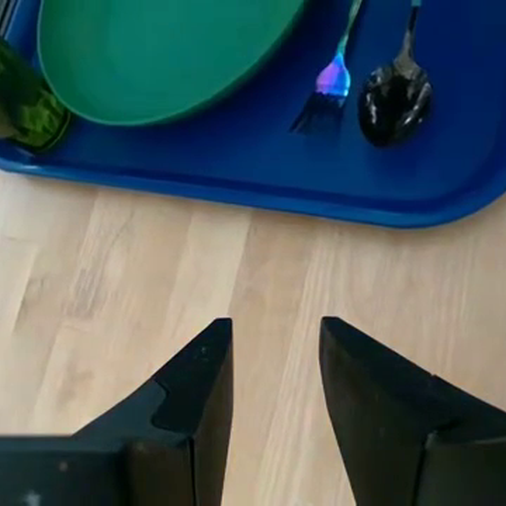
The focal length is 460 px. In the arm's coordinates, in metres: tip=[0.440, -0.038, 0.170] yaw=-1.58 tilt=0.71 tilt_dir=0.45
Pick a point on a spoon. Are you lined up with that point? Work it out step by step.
Spoon: at (392, 97)
Going straight down, the gripper lands at: (364, 366)
Offset right in the image ≈ 0.032 m
Offset up in the image ≈ 0.152 m
Image right, in the arm's axes = (cos(yaw), sin(yaw)) = (cos(-1.58), sin(-1.58)) = (-0.009, -1.000)
Image up, in the arm's axes = (-sin(yaw), cos(yaw)) = (1.000, -0.009)
Move = offset right × image right + offset up × image up = 0.032 × (-0.009, -1.000) + 0.152 × (1.000, -0.009) = (0.152, -0.033) m
Goal = tip + move = (0.440, -0.038) + (0.152, -0.033) = (0.592, -0.071) m
Distance to move = √(0.152² + (-0.033)²) = 0.156 m
Lined up (within 0.02 m)? 0.156 ≥ 0.02, so no
